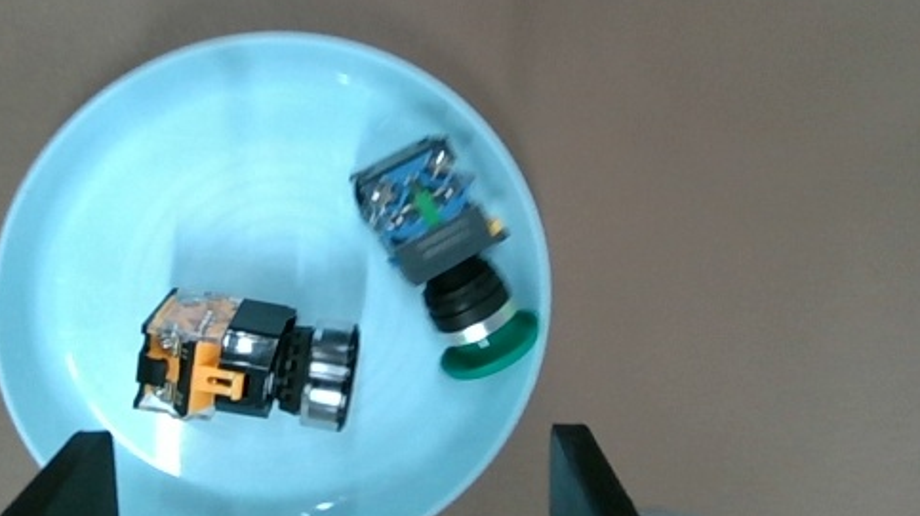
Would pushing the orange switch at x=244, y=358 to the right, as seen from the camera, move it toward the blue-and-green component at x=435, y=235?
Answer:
Yes.
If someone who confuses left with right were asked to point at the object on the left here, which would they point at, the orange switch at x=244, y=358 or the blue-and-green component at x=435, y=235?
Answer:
The blue-and-green component.
